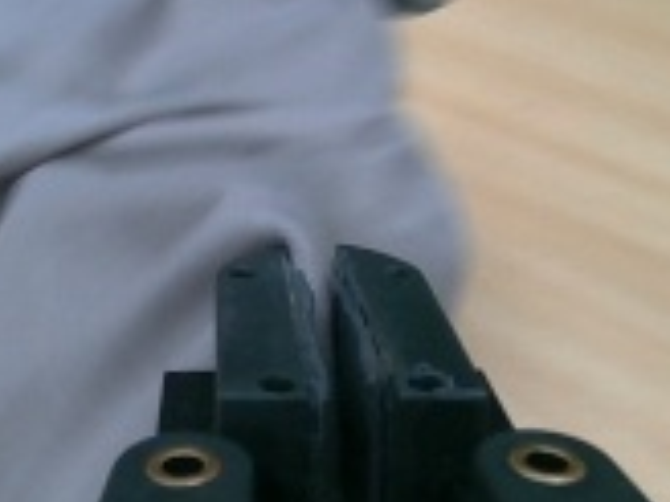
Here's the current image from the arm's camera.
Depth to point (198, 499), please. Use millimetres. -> 64 mm
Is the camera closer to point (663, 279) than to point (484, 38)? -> yes
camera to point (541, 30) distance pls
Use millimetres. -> 360 mm
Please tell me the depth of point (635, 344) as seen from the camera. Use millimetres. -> 263 mm
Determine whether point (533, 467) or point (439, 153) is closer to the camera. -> point (533, 467)
